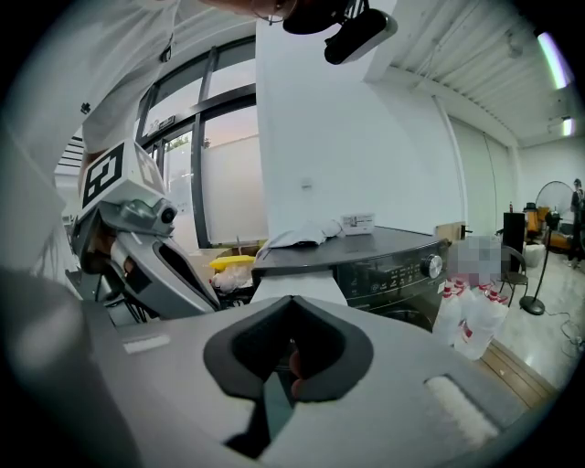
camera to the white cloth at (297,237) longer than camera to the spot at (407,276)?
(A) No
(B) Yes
B
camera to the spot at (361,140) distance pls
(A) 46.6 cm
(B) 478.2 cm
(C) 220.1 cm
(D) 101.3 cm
D
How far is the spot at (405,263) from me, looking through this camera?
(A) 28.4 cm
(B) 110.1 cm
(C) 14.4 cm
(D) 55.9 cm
A
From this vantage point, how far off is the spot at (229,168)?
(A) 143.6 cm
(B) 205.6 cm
A
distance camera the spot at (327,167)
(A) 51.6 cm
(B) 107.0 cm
B
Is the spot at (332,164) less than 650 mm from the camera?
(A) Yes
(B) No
B
